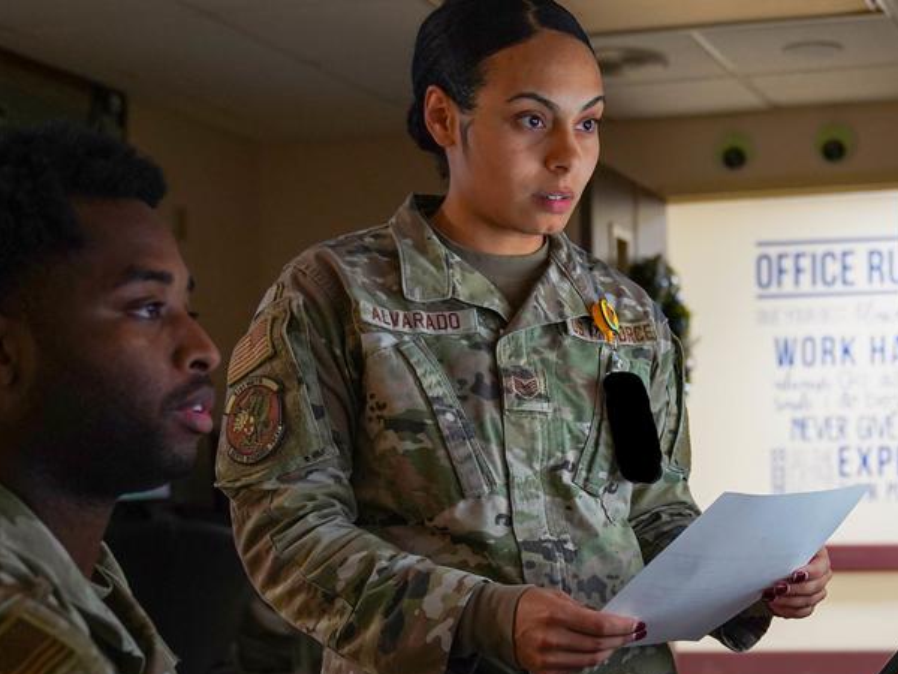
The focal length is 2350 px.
Query: So how long's the white sheet of paper at 731,560? Give it in centimetres. A rough figure will do. Answer in JSON.
Result: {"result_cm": 27}
Query: From the camera, how far is the camouflage uniform jacket at 457,512? Give it in centimetres. A rough figure will do. Answer in JSON.
Result: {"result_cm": 239}
Query: Distance, the white sheet of paper at 731,560 to the camouflage uniform jacket at 457,512? Give it in centimetres. A rough figure will do. Answer in JSON.
Result: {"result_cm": 29}
Query: Camera distance of the white sheet of paper at 731,560? Give it in centimetres. A rough figure will do. Answer in JSON.
Result: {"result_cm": 229}
